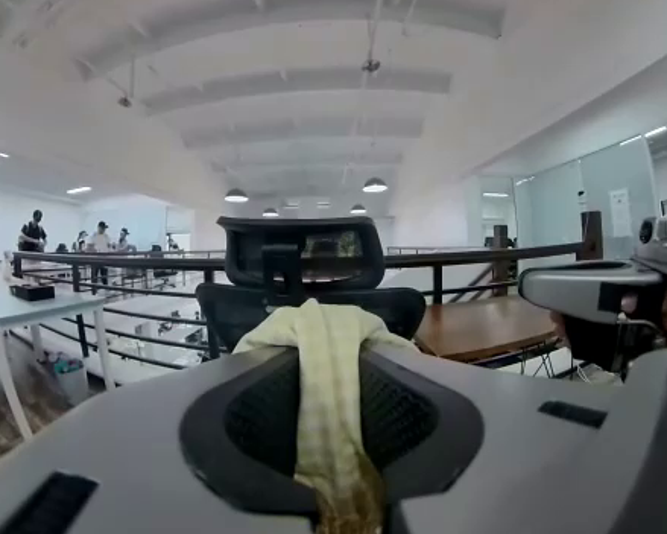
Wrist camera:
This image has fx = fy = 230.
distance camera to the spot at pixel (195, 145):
13.4 feet
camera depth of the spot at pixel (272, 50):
7.0 feet
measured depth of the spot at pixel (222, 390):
0.2 feet
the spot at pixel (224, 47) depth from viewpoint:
6.4 feet
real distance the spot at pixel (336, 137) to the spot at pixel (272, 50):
7.7 feet
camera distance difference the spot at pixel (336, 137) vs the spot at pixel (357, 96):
3.7 feet
